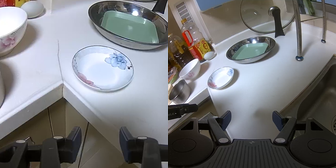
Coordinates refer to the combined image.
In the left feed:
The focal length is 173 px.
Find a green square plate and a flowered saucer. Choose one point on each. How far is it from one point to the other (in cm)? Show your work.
Green square plate: pixel (130, 27), depth ≈ 41.4 cm
Flowered saucer: pixel (102, 68), depth ≈ 30.6 cm
Gap across the image ≈ 13.6 cm
Depth gap = 41.4 - 30.6 = 10.8 cm
Straight-line distance = √(gap across the image² + depth gap²) = √(13.6² + 10.8²) = 17.4 cm
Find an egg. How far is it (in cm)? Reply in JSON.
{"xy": [32, 9], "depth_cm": 36.4}
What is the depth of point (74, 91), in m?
0.264
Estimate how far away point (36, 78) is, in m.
0.268
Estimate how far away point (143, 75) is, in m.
0.315
